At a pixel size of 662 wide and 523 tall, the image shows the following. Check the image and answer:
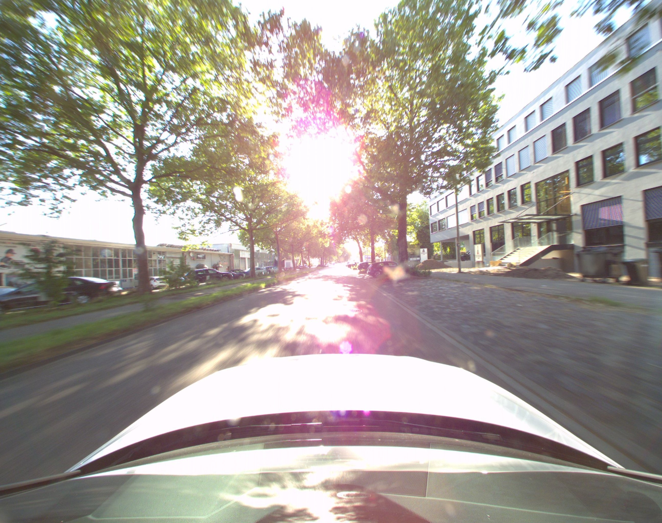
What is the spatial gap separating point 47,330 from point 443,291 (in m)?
12.4

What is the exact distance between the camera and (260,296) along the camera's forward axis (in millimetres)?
12147

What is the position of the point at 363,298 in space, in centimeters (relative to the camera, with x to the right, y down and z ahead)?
(114, 154, 1016)

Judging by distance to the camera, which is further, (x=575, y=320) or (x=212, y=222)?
(x=212, y=222)

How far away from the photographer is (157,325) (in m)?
7.01

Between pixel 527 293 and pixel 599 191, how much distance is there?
50.4 feet

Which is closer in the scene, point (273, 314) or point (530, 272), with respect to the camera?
point (273, 314)

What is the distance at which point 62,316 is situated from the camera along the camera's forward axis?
8051 mm

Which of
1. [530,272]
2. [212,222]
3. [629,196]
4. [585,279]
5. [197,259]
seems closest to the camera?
[585,279]

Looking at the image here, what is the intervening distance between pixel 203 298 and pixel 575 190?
84.2ft

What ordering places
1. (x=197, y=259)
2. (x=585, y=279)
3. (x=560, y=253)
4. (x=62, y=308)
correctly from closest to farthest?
(x=62, y=308) → (x=585, y=279) → (x=560, y=253) → (x=197, y=259)

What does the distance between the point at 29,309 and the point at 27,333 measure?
3.87m

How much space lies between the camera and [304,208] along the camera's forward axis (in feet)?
103

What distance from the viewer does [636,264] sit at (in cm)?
857

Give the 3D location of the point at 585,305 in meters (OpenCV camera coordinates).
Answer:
(6.26, 1.13, 6.22)

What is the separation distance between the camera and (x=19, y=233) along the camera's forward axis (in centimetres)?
1872

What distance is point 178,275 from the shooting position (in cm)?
1632

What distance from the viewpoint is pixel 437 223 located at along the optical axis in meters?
43.7

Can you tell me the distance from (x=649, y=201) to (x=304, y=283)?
857 inches

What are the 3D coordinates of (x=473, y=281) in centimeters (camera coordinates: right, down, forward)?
(684, 106, 1231)

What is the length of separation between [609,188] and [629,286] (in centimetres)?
1346

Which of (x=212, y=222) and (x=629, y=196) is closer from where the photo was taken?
(x=629, y=196)

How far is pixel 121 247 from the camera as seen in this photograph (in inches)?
1114
